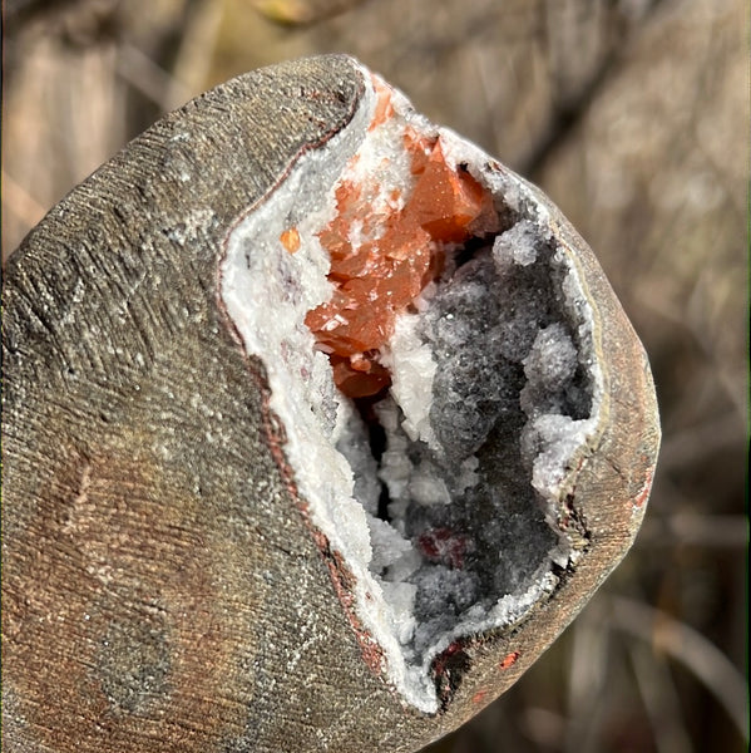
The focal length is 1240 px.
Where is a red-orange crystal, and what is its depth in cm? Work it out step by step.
Pixel: (390, 255)
Edge pixels: (335, 380), (440, 142)
Apparent size = sqrt((440 - 335)^2 + (380 - 142)^2) = 260 px
Physical size ≈ 2.5 cm
Depth = focal length * physical size / apparent size = 1240 * 2.5 / 260 = 11.9 cm
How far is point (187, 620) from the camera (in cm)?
10.7
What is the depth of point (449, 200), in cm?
11.7
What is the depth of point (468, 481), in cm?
12.3
